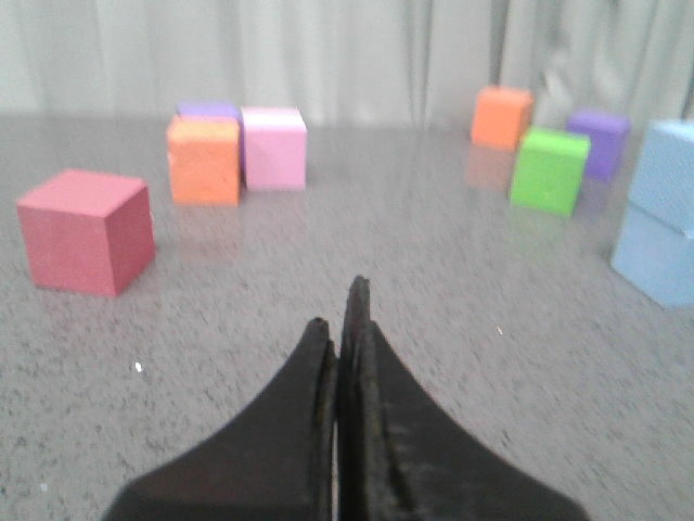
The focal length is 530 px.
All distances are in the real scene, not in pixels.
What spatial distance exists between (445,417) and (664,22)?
34.85 inches

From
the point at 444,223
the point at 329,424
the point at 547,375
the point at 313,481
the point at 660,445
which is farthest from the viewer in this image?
the point at 444,223

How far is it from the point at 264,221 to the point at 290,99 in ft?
1.095

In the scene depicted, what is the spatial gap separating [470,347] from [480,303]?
0.054 metres

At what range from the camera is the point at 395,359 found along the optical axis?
94 millimetres

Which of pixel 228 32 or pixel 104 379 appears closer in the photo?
pixel 104 379

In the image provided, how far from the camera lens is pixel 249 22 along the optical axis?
27.79 inches

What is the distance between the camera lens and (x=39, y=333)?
32.3 cm

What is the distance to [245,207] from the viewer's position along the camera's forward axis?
50.3 cm

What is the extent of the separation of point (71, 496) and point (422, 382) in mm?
179

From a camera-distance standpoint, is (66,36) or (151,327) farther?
(66,36)

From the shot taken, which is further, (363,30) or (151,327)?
(363,30)

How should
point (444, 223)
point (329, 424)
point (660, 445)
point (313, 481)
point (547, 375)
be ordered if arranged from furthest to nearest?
point (444, 223) → point (547, 375) → point (660, 445) → point (329, 424) → point (313, 481)

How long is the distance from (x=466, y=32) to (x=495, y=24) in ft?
0.147

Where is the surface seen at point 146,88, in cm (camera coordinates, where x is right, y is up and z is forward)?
(-27.3, 20.1, 72.8)

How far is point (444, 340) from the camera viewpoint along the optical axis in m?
0.340

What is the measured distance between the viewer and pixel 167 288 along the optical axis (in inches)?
14.75

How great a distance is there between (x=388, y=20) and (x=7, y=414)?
636mm

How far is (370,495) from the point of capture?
62 mm

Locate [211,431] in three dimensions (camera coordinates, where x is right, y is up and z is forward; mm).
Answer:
(-67, -96, 264)

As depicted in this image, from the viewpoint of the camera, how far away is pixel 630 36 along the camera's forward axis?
0.774 metres

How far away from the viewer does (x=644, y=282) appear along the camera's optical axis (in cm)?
40.4

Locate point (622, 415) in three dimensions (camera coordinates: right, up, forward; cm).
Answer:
(15.0, -9.7, 29.2)
